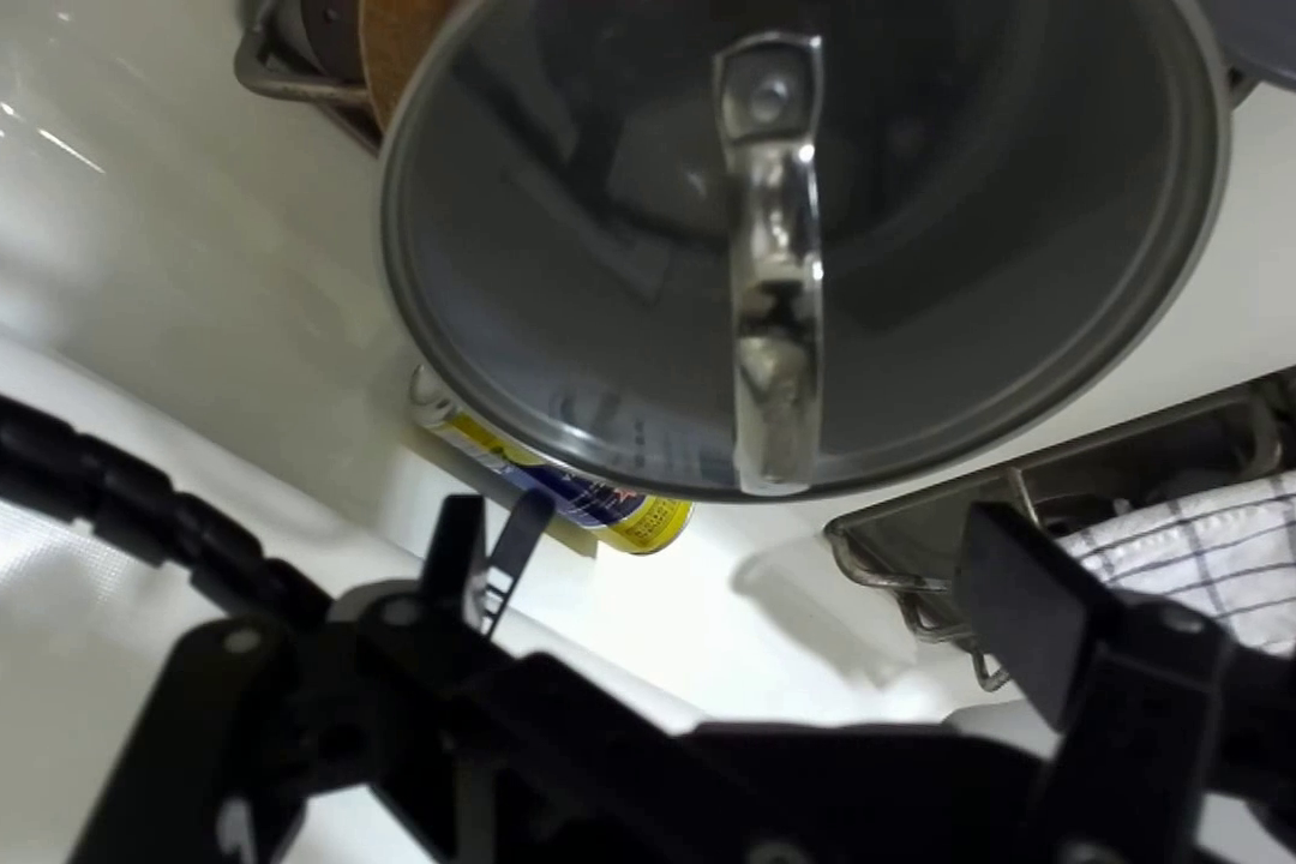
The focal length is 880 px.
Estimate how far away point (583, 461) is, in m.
0.237
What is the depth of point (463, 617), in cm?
12.3
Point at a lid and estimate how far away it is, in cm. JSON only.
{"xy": [595, 300], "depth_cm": 23.1}
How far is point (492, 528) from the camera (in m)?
0.428
